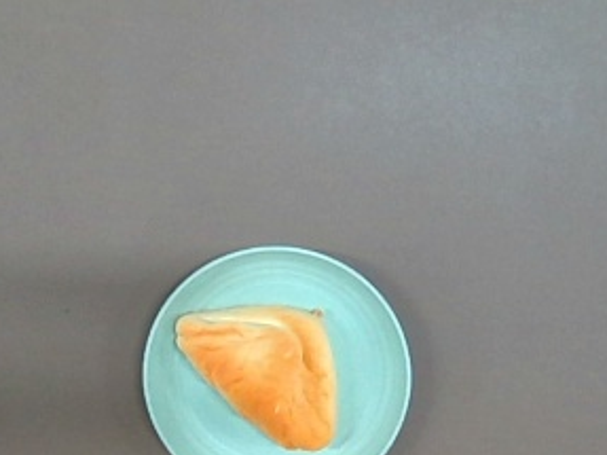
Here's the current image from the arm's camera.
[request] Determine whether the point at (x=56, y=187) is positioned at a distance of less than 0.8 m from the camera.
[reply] Yes.
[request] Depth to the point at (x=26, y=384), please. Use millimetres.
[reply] 622 mm.
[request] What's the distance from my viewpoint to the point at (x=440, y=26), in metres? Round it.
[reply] 0.60 m.
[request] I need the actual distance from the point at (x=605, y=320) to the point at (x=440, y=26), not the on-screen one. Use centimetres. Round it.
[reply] 25 cm.
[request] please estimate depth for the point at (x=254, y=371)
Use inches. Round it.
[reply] 23 in.
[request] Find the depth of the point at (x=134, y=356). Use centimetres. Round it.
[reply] 62 cm.
